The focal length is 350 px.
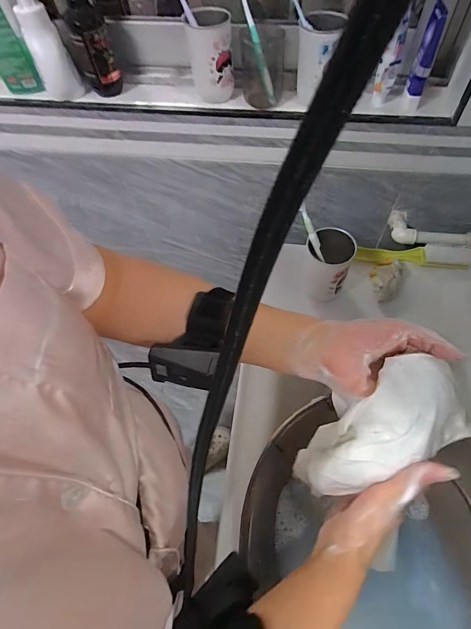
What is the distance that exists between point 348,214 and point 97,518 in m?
0.778

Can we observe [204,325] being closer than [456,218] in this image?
Yes

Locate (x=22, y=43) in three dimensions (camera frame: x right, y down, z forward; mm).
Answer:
(-361, -465, 635)

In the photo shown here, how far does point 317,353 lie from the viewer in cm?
30.3

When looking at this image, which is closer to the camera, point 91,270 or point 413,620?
point 91,270

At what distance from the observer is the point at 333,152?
2.240 ft

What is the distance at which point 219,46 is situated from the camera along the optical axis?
57.7cm

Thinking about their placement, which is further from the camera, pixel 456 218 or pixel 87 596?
pixel 456 218

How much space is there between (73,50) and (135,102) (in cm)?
12.9

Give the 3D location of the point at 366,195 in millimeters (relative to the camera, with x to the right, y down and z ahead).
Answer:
(298, -268, 765)

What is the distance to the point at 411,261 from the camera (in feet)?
2.112

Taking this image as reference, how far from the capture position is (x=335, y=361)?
299 mm

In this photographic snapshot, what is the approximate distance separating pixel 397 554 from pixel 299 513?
0.535ft

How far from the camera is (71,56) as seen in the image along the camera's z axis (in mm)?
665

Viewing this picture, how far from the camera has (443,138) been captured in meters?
0.628

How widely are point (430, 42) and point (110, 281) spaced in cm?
62.8

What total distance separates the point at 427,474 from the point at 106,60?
31.23 inches

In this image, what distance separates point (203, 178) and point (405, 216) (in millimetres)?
479

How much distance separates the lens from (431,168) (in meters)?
0.685

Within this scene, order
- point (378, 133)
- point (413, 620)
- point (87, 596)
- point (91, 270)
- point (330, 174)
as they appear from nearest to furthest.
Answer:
point (87, 596) < point (91, 270) < point (413, 620) < point (378, 133) < point (330, 174)

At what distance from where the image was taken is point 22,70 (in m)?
0.672

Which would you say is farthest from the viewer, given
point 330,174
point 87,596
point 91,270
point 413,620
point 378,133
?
point 330,174

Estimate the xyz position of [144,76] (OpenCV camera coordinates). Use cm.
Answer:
(-17.8, -47.6, 71.8)
